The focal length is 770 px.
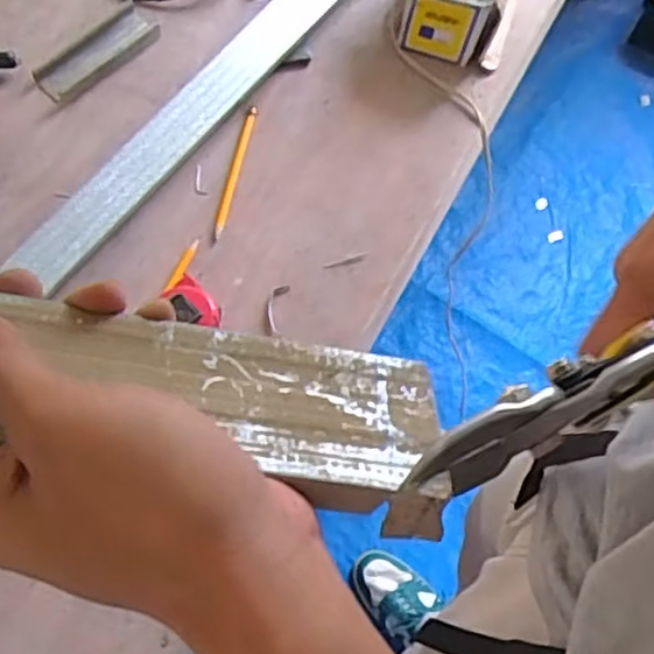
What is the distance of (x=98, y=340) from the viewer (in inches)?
8.77

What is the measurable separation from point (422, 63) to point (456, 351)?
0.747 metres

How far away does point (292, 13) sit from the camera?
35.02 inches

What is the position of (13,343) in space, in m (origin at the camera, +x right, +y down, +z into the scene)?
(-0.082, 0.004, 0.194)

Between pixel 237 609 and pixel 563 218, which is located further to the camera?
pixel 563 218

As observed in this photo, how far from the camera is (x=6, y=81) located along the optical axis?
0.853m

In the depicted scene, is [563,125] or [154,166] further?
[563,125]

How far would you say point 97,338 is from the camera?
223 mm

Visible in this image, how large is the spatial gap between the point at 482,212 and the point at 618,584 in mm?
1435

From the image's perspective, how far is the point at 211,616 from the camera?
0.171m

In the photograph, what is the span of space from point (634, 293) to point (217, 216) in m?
0.547

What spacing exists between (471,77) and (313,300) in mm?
335

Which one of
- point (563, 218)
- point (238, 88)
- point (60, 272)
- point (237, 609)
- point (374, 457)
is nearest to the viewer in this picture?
point (237, 609)

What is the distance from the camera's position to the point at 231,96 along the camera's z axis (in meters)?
0.840

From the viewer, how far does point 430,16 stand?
861 mm

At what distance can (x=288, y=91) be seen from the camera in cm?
88.2

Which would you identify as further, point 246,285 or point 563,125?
point 563,125

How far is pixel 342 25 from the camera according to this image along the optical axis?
920 millimetres

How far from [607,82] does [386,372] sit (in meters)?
1.843

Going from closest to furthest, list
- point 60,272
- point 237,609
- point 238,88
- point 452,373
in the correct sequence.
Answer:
point 237,609 → point 60,272 → point 238,88 → point 452,373

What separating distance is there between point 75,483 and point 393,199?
27.13 inches

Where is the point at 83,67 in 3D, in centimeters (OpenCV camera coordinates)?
(-27.9, -29.5, 87.1)

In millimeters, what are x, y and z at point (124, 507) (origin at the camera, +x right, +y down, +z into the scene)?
(-47, 41, 170)
